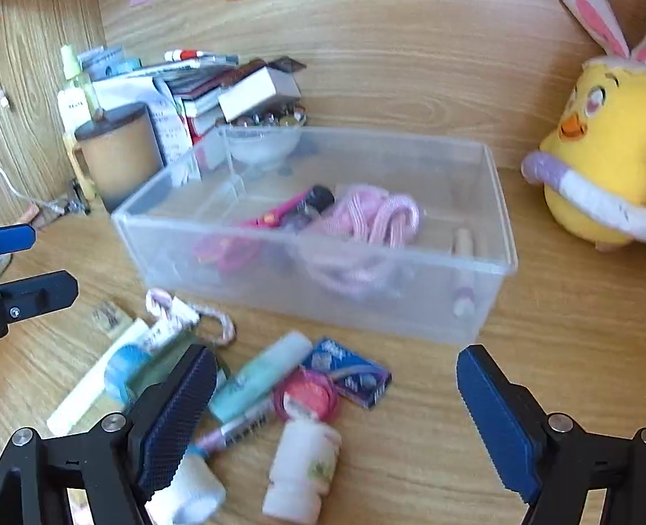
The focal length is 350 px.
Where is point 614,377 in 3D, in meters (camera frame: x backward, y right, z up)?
(-0.169, 0.196, -0.079)

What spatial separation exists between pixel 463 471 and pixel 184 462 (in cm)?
13.9

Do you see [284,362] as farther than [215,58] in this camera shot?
No

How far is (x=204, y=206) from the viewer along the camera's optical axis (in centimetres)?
32.4

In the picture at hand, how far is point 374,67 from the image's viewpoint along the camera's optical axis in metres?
0.363

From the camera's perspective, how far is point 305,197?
0.989 feet

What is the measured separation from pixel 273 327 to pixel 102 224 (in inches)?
10.99

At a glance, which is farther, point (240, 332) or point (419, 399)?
point (240, 332)

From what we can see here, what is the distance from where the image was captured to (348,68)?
37.4cm

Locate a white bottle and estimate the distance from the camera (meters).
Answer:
(301, 474), 0.137 meters

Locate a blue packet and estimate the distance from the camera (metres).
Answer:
(350, 379), 0.195 metres

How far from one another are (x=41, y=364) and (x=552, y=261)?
44.0cm

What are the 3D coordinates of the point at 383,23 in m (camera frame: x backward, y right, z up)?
(-0.324, 0.065, 0.266)

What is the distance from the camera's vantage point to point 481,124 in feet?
1.182

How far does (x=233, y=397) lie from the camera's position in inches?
7.24

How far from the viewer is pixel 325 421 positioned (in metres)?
0.179

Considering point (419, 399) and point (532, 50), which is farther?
point (532, 50)

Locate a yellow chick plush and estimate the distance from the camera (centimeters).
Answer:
(615, 166), 19.4 centimeters

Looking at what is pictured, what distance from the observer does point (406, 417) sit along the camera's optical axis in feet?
0.591

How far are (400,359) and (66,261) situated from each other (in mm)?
353
